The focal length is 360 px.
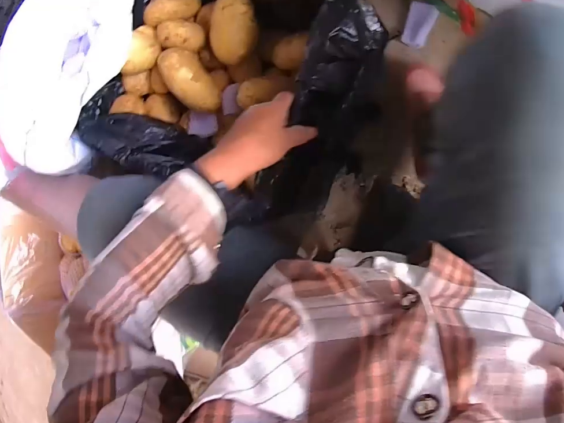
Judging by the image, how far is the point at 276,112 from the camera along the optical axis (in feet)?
1.227

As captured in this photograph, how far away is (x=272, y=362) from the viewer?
6.97 inches

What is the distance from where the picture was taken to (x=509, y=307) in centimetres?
19.9

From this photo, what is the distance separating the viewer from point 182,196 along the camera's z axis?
30.8 centimetres

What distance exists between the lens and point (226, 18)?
0.545 m

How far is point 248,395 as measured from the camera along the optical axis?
0.159 m

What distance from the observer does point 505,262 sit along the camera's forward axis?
22.2 centimetres

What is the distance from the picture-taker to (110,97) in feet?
2.067
